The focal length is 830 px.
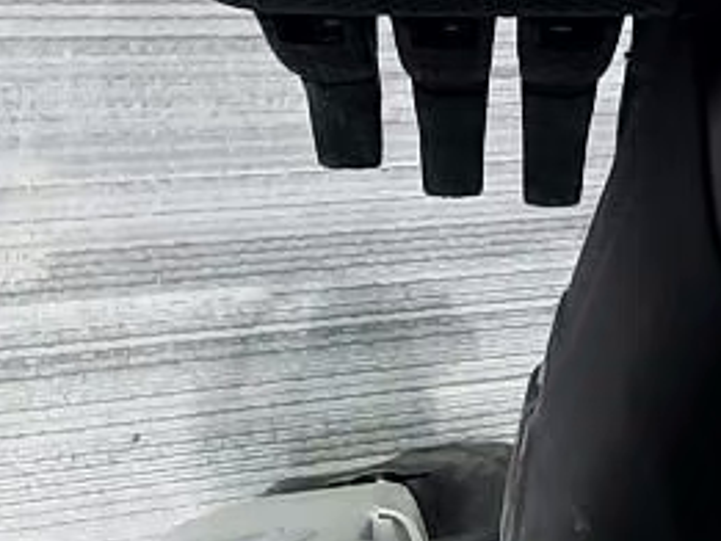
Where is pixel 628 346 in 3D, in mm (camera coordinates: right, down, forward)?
(20, 6, 60)

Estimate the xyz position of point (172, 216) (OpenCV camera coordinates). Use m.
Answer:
(-0.120, -0.037, 0.587)

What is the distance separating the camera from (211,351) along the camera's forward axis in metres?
0.581

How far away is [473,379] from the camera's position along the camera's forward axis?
22.57 inches

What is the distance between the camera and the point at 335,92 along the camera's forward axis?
144 mm

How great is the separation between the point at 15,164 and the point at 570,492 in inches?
22.68

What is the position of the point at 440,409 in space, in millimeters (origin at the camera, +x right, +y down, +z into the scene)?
(55, 92, 572)

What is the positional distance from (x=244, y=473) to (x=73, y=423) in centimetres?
10.9

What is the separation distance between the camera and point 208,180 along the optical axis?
589 millimetres

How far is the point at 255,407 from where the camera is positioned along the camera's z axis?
0.577m

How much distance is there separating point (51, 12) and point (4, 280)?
0.178m

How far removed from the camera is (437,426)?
0.571m

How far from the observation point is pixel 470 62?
5.19 inches

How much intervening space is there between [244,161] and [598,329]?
54.0 centimetres

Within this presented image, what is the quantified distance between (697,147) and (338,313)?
0.532 metres

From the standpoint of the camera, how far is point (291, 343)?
57.9cm

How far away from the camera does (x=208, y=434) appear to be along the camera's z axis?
1.893ft

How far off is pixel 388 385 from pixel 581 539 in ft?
1.655
